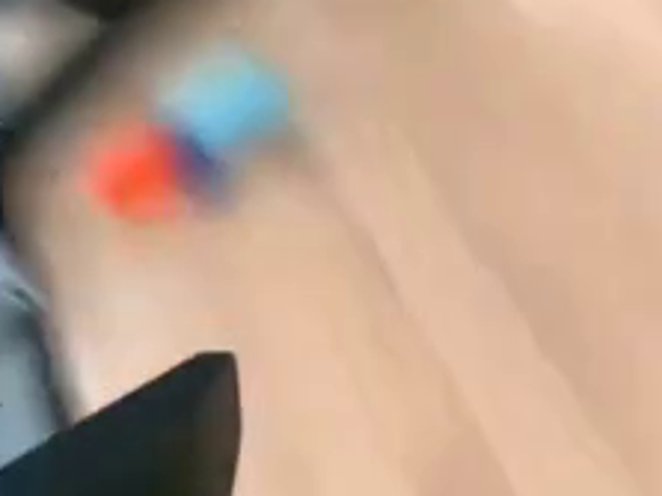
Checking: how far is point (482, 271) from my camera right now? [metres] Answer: ~0.462 m.
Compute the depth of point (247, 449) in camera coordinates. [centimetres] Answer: ~52.6 cm.
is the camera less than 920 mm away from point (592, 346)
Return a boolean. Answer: True
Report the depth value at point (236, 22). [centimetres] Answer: ~65.0 cm.
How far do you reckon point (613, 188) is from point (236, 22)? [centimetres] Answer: ~31.7 cm.
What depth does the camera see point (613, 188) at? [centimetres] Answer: ~43.1 cm.
